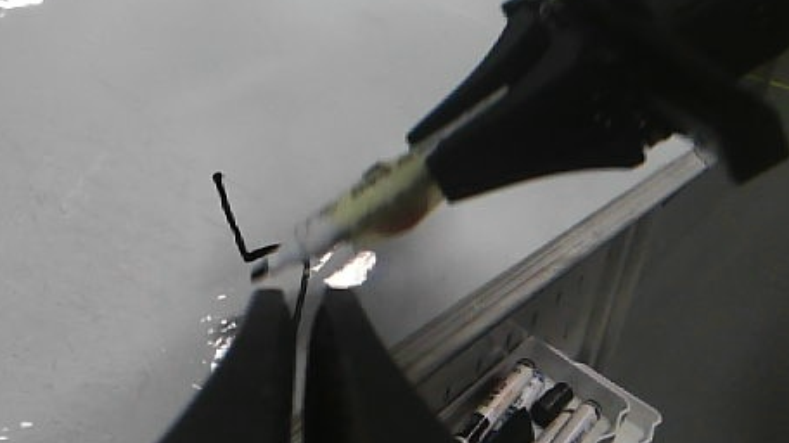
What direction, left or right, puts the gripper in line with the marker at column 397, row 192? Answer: Right.
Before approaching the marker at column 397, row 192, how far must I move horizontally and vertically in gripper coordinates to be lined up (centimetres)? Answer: 3 cm right, then 6 cm down.
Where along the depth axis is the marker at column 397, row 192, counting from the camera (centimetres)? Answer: 30 cm.
